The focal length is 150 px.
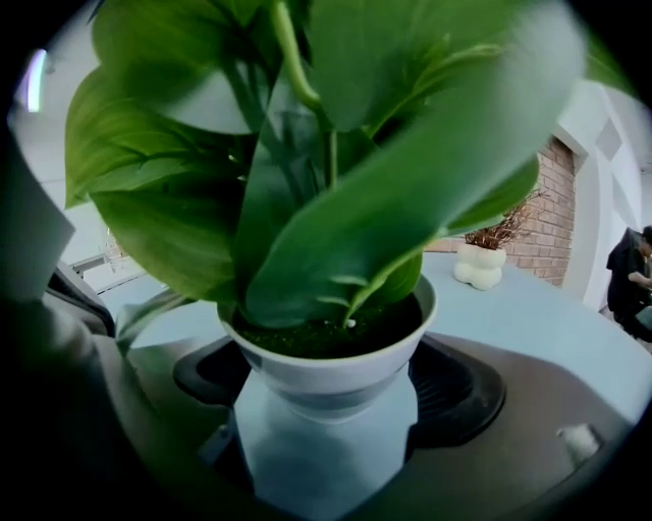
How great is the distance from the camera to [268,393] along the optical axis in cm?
9.0

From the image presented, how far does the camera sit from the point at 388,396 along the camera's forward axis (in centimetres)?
8.6

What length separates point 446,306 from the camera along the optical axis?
183 millimetres

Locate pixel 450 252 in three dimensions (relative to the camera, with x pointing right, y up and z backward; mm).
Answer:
(418, 17, -446)

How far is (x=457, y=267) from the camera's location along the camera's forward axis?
25.2cm

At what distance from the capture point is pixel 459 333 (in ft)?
0.436

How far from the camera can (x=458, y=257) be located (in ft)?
0.822

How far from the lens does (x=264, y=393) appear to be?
0.090 m

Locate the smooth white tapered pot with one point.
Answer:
[327, 364]

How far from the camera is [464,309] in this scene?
0.170 metres
